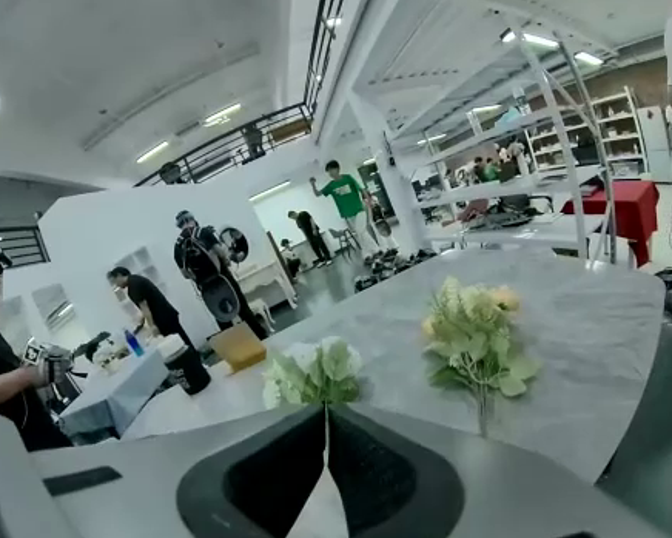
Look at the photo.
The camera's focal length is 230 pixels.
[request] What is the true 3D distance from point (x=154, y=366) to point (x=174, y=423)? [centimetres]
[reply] 102.2 cm
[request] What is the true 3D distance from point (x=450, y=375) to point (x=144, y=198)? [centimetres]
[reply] 428.7 cm
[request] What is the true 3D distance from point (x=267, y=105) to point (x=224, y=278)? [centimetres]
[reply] 472.0 cm
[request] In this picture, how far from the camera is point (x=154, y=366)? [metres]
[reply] 1.098 m
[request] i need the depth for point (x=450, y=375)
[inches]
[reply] 10.1 in
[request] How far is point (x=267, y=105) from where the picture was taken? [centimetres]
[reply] 473.7 cm
